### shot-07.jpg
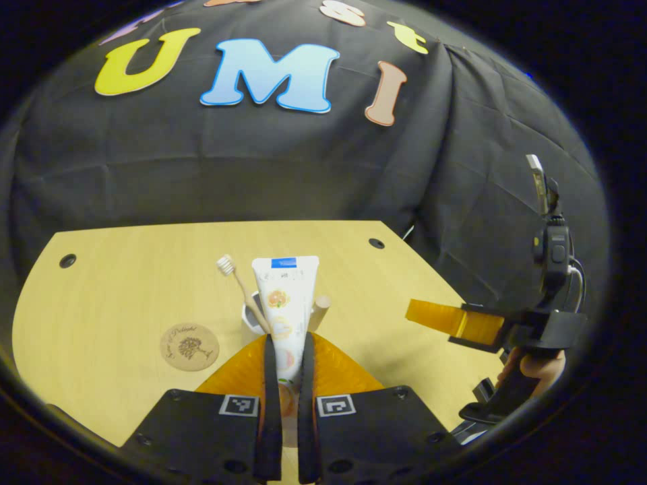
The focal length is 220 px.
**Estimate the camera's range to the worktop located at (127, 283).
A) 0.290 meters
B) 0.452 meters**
A) 0.290 meters

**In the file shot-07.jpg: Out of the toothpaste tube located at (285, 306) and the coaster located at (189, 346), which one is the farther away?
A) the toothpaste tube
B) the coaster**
B) the coaster

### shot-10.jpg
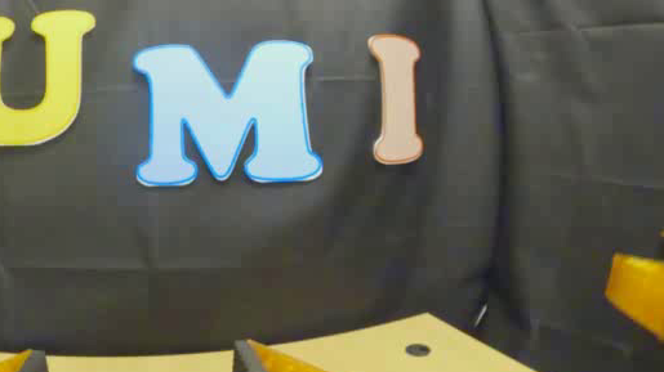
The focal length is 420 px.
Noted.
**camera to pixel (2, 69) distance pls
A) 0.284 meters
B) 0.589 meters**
B) 0.589 meters

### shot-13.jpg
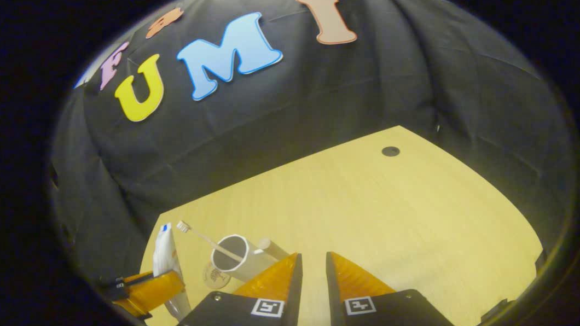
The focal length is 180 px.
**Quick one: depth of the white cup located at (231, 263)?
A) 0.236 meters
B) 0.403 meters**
A) 0.236 meters

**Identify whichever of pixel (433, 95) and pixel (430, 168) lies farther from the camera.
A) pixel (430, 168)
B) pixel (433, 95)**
B) pixel (433, 95)

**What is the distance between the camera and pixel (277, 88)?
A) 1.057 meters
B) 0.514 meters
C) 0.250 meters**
B) 0.514 meters

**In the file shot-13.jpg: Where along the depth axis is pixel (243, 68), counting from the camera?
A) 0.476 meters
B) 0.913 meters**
A) 0.476 meters

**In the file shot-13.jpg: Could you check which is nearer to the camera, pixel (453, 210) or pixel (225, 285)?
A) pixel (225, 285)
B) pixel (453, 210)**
B) pixel (453, 210)

